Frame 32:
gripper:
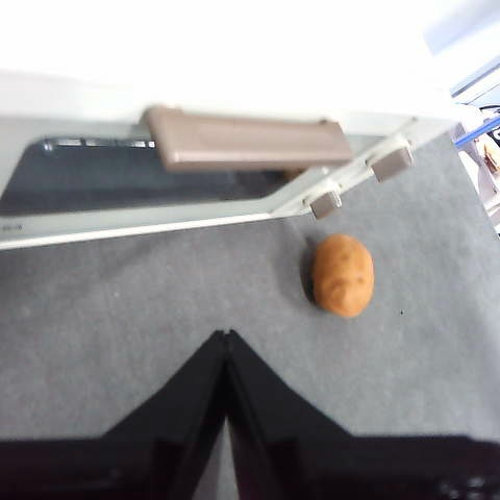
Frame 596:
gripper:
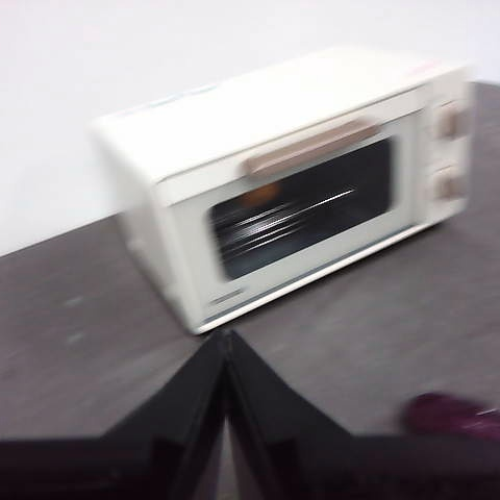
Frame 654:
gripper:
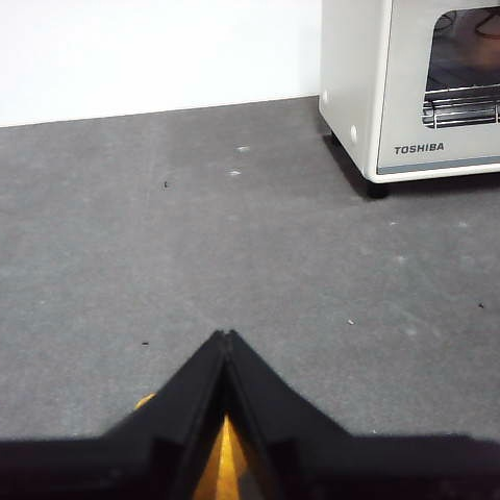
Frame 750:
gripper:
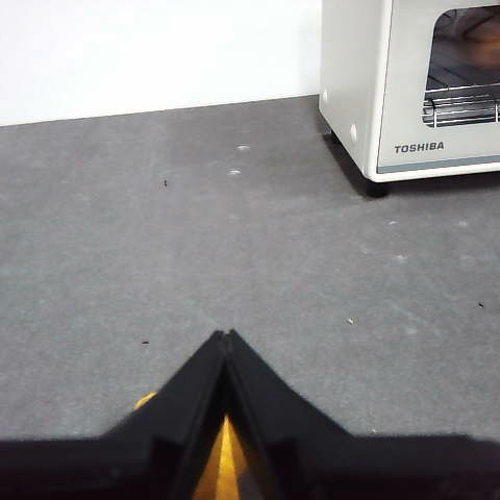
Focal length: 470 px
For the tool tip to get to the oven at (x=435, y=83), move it six inches to the right, two inches up and eleven inches forward.
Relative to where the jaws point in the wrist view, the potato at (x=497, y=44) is four inches up.
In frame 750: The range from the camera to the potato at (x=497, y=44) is fourteen inches.
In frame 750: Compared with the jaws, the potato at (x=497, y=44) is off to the right.
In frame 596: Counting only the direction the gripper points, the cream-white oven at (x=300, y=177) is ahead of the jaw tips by thirteen inches.
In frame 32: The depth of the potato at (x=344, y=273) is eighteen inches.
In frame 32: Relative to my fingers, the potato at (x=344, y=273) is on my right.
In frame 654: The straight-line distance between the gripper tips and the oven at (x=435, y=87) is thirteen inches.
